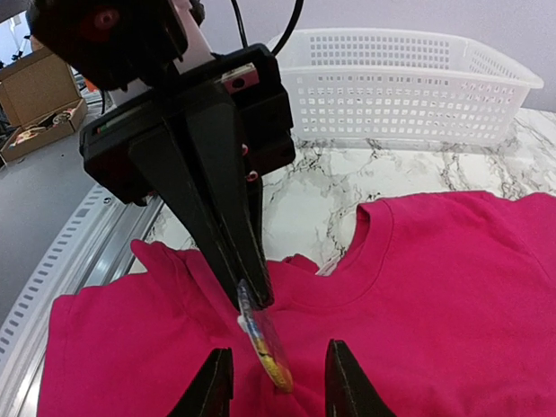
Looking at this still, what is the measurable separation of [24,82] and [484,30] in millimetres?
965

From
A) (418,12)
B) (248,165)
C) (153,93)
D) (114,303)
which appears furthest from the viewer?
(418,12)

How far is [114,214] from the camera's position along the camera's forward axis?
1.051 feet

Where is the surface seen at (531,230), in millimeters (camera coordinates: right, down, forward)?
(245, 22, 229)

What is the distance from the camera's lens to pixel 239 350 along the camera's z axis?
7.40 inches

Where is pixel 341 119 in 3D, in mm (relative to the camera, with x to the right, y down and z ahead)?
(74, -102, 344)

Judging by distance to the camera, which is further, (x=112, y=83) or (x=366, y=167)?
(x=366, y=167)

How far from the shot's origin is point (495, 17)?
0.39 m

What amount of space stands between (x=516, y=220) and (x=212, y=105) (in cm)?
29.2

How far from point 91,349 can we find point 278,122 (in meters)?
0.22

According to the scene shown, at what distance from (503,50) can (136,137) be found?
636 millimetres

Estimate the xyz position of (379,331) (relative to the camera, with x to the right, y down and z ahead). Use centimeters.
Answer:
(6.9, 8.3, 19.2)

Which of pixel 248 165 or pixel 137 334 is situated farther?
pixel 137 334

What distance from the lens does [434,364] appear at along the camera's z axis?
0.550ft

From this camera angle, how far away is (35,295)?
0.24m

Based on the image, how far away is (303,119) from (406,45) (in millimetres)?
281

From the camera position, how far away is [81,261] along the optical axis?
27.1cm

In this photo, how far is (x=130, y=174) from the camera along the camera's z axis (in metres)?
0.14

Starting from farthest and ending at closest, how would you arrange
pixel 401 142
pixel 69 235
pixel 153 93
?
pixel 401 142 → pixel 69 235 → pixel 153 93

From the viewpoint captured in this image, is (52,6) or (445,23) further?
(445,23)

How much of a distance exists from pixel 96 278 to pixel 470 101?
0.43m

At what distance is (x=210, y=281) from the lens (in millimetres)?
215

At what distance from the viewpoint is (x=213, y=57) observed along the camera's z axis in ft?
0.44
